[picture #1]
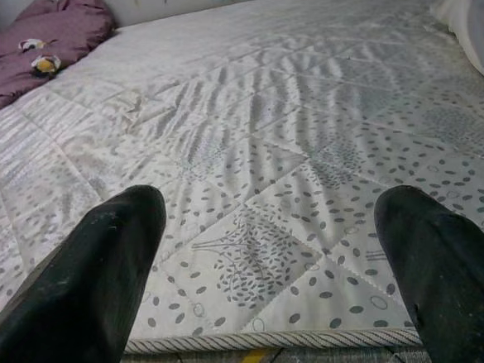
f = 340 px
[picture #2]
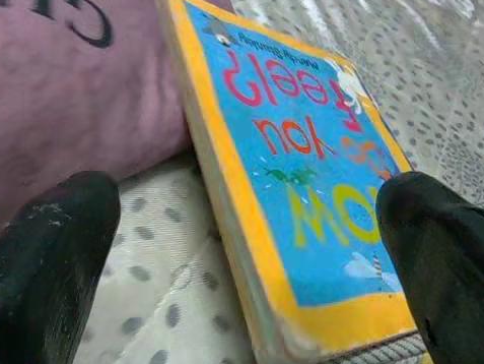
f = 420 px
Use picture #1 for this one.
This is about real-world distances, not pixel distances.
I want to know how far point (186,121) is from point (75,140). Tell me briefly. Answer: 0.196m
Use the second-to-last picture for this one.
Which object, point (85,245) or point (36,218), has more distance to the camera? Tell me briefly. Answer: I think point (36,218).
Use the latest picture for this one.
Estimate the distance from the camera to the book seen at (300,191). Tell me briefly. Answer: 0.181m, roughly.
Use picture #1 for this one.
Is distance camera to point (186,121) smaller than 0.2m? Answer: nope
